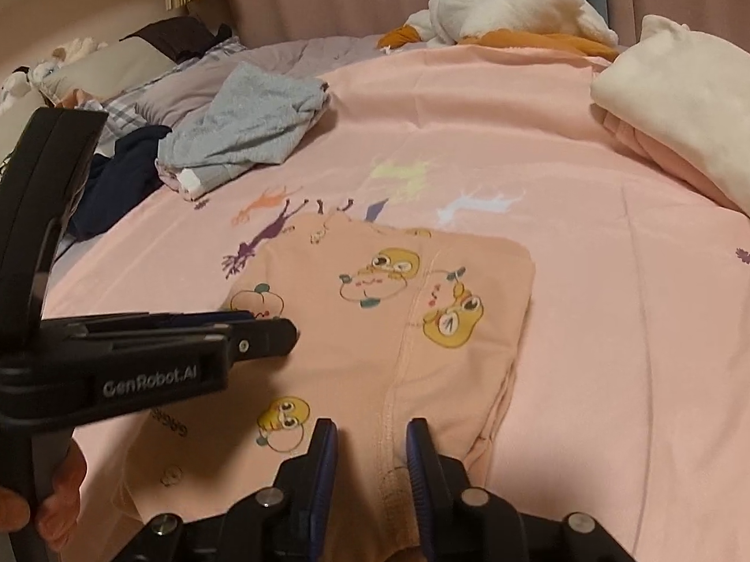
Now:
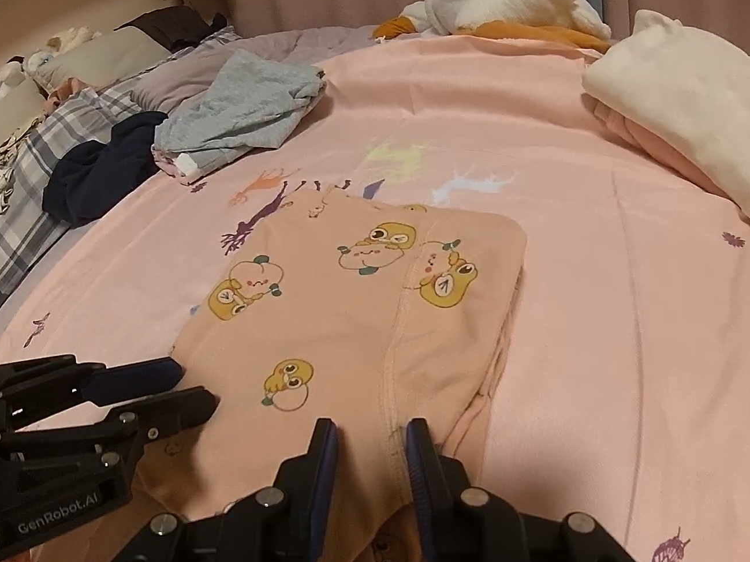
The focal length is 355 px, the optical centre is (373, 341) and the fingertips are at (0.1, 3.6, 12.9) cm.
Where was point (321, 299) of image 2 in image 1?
[321, 333]
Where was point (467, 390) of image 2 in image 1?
[469, 433]
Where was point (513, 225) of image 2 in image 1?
[521, 252]
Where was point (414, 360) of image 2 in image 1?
[414, 403]
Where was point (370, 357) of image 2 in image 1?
[370, 396]
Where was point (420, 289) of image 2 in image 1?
[424, 326]
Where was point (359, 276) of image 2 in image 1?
[360, 308]
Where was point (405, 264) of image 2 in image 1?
[408, 296]
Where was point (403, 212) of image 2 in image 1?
[407, 237]
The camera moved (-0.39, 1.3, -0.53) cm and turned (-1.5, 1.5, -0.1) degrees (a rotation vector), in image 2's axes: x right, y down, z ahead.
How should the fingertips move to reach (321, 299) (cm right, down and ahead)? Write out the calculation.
In image 1: (321, 333)
Lens distortion: small
Without the rotation = (321, 333) rotated by (1.5, -1.5, 0.1) degrees = (311, 324)
Shift in y = 324 - 299 = 25 px
Pixels from centre = 324 - 341 = -17 px
Depth = (focal length · move down - pixels from centre · move ahead) / shift = (355 · 1.3 - (-17) · (-0.53)) / 25 = (461.5 - 9.01) / 25 = 452.49 / 25 = 18.1 cm
Right of the camera = (x - centre x) · depth / focal length = (321 - 373) · 18.1 / 355 = -2.7 cm
Down from the camera = (y - centre y) · depth / focal length = (299 - 341) · 18.1 / 355 = -2.1 cm
From the fingertips = (right, down, depth) - fingertips = (-2.7, -2.1, 18.1) - (0.1, 3.6, 12.9) = (-2.8, -5.7, 5.2) cm
Between the fingers? no
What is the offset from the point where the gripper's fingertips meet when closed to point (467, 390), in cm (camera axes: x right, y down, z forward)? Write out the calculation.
In image 1: (469, 433)
Lens distortion: too large to triangulate
Estimated depth ≈ 12.6 cm
Right of the camera ≈ 3.5 cm
Down from the camera ≈ 1.8 cm
From the fingertips = (right, down, depth) - fingertips = (3.5, 1.8, 12.6) - (0.1, 3.6, 12.9) = (3.4, -1.8, -0.3) cm
Between the fingers? no
